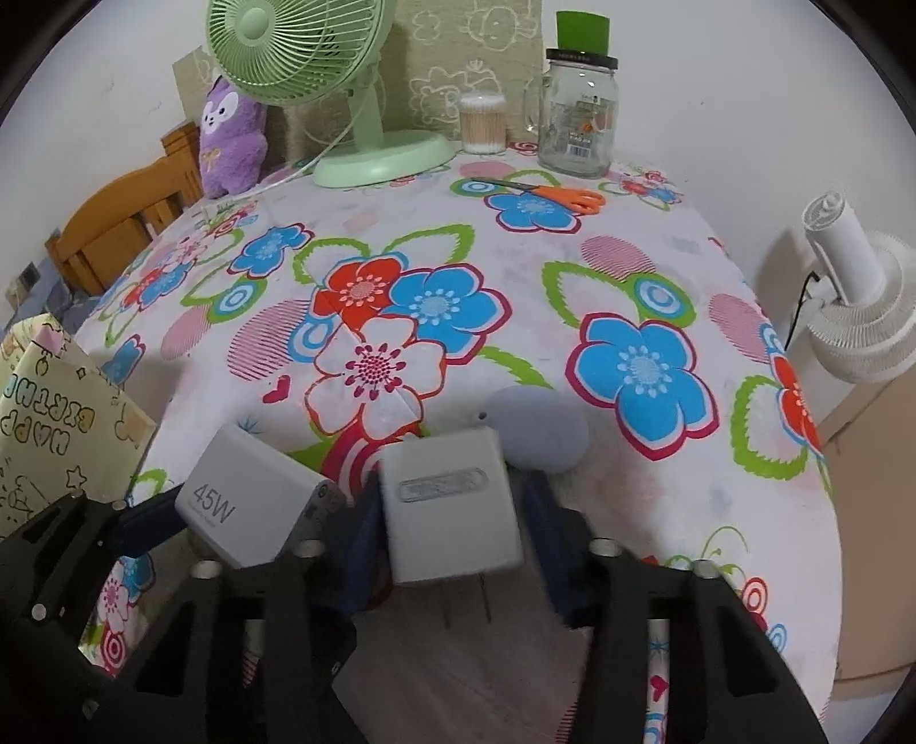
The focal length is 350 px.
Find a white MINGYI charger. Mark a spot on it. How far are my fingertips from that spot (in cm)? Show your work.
Where the fingertips would meet: at (457, 489), depth ~ 12.9 cm
White MINGYI charger: at (450, 510), depth ~ 9.7 cm
Forward = object depth - fingertip depth = 9.7 - 12.9 = -3.2 cm
Right of the fingertips ~ -0.2 cm
Down from the fingertips ~ -0.3 cm
Distance = sqrt(forward**2 + right**2 + down**2) = sqrt((-3.2)**2 + (-0.2)**2 + (-0.3)**2) = 3.2 cm
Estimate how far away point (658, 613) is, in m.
0.060
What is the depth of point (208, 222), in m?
0.327
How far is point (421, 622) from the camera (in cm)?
9.9
